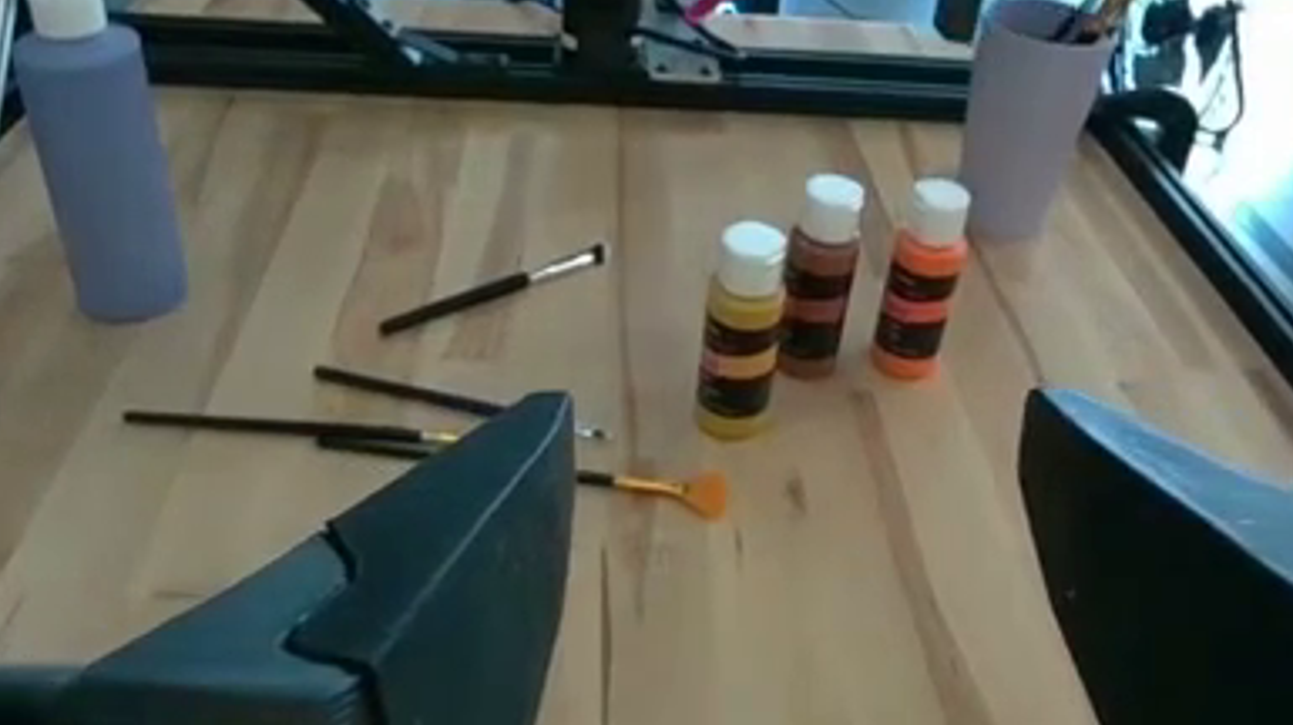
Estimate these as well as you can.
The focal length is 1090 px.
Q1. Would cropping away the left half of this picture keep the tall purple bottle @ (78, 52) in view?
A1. No

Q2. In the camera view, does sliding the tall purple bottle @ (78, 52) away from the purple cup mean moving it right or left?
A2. Left

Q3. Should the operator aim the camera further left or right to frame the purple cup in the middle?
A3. Right

